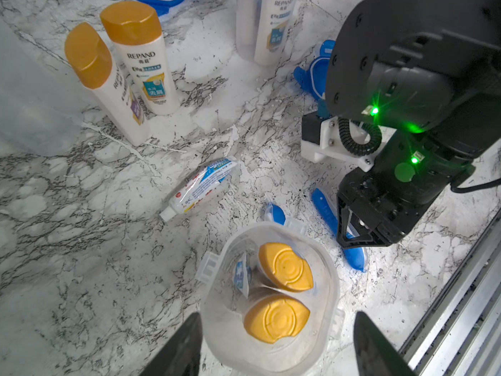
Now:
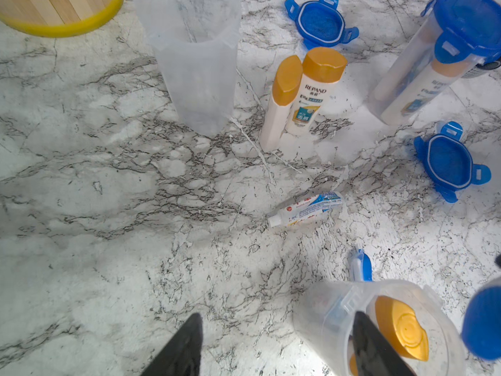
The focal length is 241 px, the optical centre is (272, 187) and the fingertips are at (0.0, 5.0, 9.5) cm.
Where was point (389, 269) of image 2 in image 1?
[305, 208]
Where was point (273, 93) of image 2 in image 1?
[78, 77]
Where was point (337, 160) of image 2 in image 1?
[221, 123]
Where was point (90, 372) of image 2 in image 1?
out of view
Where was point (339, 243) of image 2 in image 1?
[248, 205]
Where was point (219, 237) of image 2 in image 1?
[113, 257]
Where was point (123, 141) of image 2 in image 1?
out of view
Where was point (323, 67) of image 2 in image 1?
[126, 26]
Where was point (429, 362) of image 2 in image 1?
[315, 287]
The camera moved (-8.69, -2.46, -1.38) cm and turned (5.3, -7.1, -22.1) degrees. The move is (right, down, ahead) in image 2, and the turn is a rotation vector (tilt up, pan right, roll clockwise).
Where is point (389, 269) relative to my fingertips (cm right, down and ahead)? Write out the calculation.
In image 1: (305, 208)
Lens distortion: small
With the camera's turn undone = (305, 208) rotated by (-5.3, 7.1, 22.1) degrees = (321, 248)
Shift in x = 321 - 389 = -68 px
Pixels from centre = 321 - 272 = 49 px
Depth = (focal length · move right - pixels from centre · move ahead) / shift = (241 · (-8.69) - 49 · (-1.38)) / (-68) = (-2094.29 - (-67.62)) / (-68) = -2026.67 / (-68) = 29.8 cm
Right of the camera ≈ 14.4 cm
Down from the camera ≈ 9.5 cm
From the fingertips = (right, down, depth) - fingertips = (14.4, 9.5, 29.8) - (0.0, 5.0, 9.5) = (14.4, 4.5, 20.3) cm
Between the fingers? no
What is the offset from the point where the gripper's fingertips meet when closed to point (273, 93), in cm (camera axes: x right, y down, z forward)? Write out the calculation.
In image 1: (78, 77)
Lens distortion: small
With the camera's turn undone = (78, 77) rotated by (-5.3, 7.1, 22.1) degrees = (173, 58)
Shift in x = 173 - 273 = -100 px
Pixels from centre = 173 - 272 = -99 px
Depth = (focal length · move right - pixels from centre · move ahead) / shift = (241 · (-8.69) - (-99) · (-1.38)) / (-100) = (-2094.29 - 136.62) / (-100) = -2230.91 / (-100) = 22.3 cm
Right of the camera ≈ 0.0 cm
Down from the camera ≈ -8.1 cm
From the fingertips = (right, down, depth) - fingertips = (0.0, -8.1, 22.3) - (0.0, 5.0, 9.5) = (0.0, -13.1, 12.8) cm
Between the fingers? no
